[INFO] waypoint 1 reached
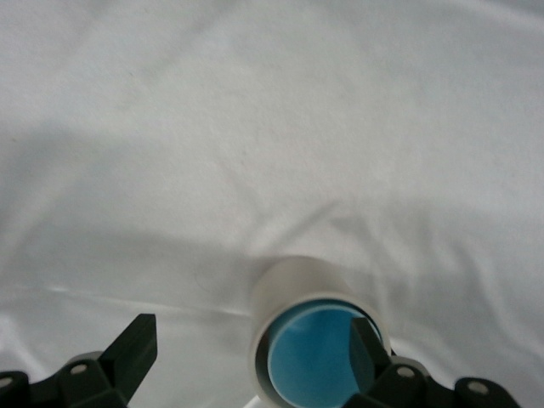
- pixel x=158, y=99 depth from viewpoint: 25.5 cm
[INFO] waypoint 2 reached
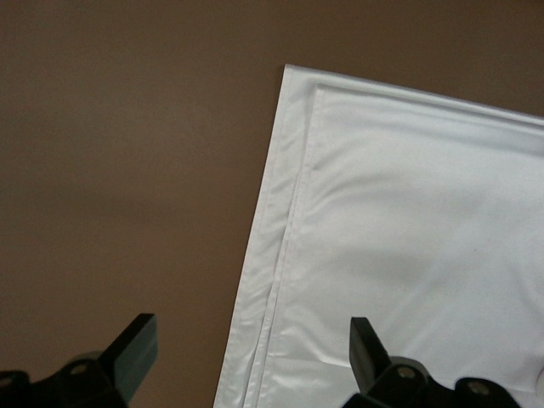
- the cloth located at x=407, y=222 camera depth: 41.5 cm
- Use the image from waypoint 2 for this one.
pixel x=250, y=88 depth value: 39.6 cm
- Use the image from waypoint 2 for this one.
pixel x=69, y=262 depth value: 43.1 cm
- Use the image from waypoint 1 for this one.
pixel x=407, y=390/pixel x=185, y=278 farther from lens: pixel x=185, y=278
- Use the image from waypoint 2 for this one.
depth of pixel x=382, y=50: 38.6 cm
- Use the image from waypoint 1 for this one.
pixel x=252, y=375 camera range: 20.9 cm
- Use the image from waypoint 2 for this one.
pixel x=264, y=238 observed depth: 42.1 cm
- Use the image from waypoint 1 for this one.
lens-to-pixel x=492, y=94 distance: 28.0 cm
